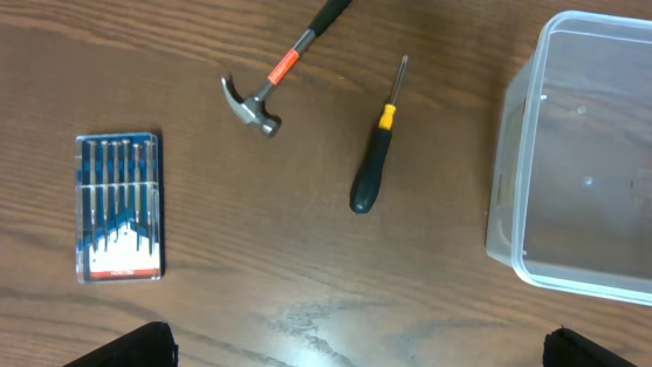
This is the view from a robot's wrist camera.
(1) To set a cup at the far right of the pair in the image, next to which object should it go, the screwdriver @ (366,183) or the hammer @ (247,107)?
Solution: The screwdriver.
(2) If I push the container @ (611,212) from its right side, will it move away from the centre or toward the centre of the photo?
Solution: Toward the centre.
(3) Of the hammer @ (247,107) or the screwdriver @ (366,183), which would a right-moving sweep hit last?
Solution: The screwdriver.
(4) Within the frame, could more equal-width items be lined up side by side to the right of the container @ (611,212) than to its left?
Solution: No.
(5) If you crop this photo from the bottom edge upward, is the screwdriver @ (366,183) the last of the two to be cut away, compared with the hammer @ (247,107)?
Solution: No.
